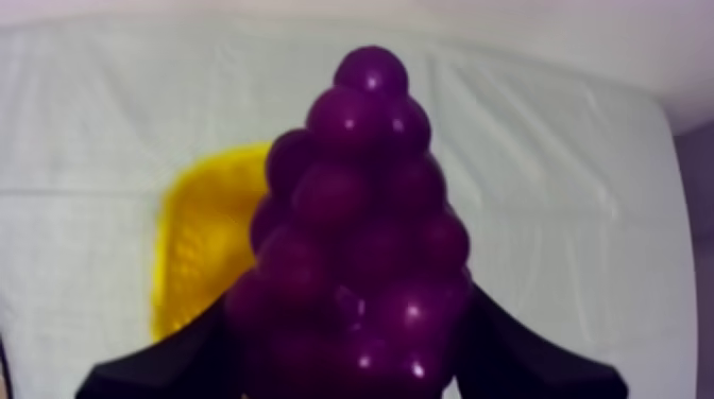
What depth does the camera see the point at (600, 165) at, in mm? 459 millimetres
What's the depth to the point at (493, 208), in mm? 403 millimetres
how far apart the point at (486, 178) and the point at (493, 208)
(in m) 0.031 metres
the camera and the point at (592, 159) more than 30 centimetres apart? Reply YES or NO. YES
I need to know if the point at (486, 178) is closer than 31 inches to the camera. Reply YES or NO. YES
